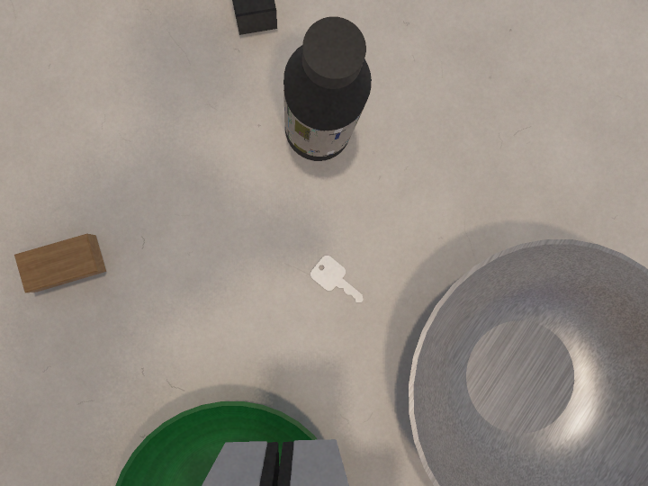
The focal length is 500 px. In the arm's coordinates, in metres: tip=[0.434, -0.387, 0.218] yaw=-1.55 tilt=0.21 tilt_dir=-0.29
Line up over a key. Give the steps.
Key: at (333, 277)
Spot straight below the gripper: (286, 338)
Error right in the image ≈ 0.035 m
Error up in the image ≈ 0.043 m
Image right, in the arm's axes = (cos(yaw), sin(yaw)) = (cos(-1.55), sin(-1.55)) = (0.021, -1.000)
Image up, in the arm's axes = (-sin(yaw), cos(yaw)) = (1.000, 0.021)
Move = error right * image right + error up * image up = 0.035 * (0.021, -1.000) + 0.043 * (1.000, 0.021) = (0.044, -0.034) m
Target = tip + move = (0.434, -0.387) + (0.044, -0.034) = (0.478, -0.421) m
Length of the move = sqrt(0.044^2 + (-0.034)^2) = 0.056 m
Lined up already (within 0.02 m)? 0.056 >= 0.02, so no
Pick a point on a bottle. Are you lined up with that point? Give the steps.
Bottle: at (326, 88)
Spot straight below the gripper: (286, 338)
Error right in the image ≈ 0.024 m
Error up in the image ≈ 0.139 m
Image right, in the arm's axes = (cos(yaw), sin(yaw)) = (cos(-1.55), sin(-1.55)) = (0.021, -1.000)
Image up, in the arm's axes = (-sin(yaw), cos(yaw)) = (1.000, 0.021)
Move = error right * image right + error up * image up = 0.024 * (0.021, -1.000) + 0.139 * (1.000, 0.021) = (0.140, -0.021) m
Target = tip + move = (0.434, -0.387) + (0.140, -0.021) = (0.574, -0.408) m
Length of the move = sqrt(0.140^2 + (-0.021)^2) = 0.142 m
Lined up (within 0.02 m)? 0.142 >= 0.02, so no
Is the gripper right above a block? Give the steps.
Block: at (59, 263)
Spot straight below the gripper: (286, 338)
Error right in the image ≈ -0.148 m
Error up in the image ≈ 0.058 m
Image right, in the arm's axes = (cos(yaw), sin(yaw)) = (cos(-1.55), sin(-1.55)) = (0.021, -1.000)
Image up, in the arm's axes = (-sin(yaw), cos(yaw)) = (1.000, 0.021)
Move = error right * image right + error up * image up = -0.148 * (0.021, -1.000) + 0.058 * (1.000, 0.021) = (0.055, 0.149) m
Target = tip + move = (0.434, -0.387) + (0.055, 0.149) = (0.489, -0.238) m
Length of the move = sqrt(0.055^2 + 0.149^2) = 0.159 m
Lined up (within 0.02 m)? 0.159 >= 0.02, so no
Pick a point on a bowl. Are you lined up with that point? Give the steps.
Bowl: at (536, 371)
Spot straight below the gripper: (286, 338)
Error right in the image ≈ 0.181 m
Error up in the image ≈ -0.029 m
Image right, in the arm's axes = (cos(yaw), sin(yaw)) = (cos(-1.55), sin(-1.55)) = (0.021, -1.000)
Image up, in the arm's axes = (-sin(yaw), cos(yaw)) = (1.000, 0.021)
Move = error right * image right + error up * image up = 0.181 * (0.021, -1.000) + (-0.029) * (1.000, 0.021) = (-0.025, -0.182) m
Target = tip + move = (0.434, -0.387) + (-0.025, -0.182) = (0.409, -0.569) m
Length of the move = sqrt((-0.025)^2 + (-0.182)^2) = 0.184 m
Lined up (within 0.02 m)? 0.184 >= 0.02, so no
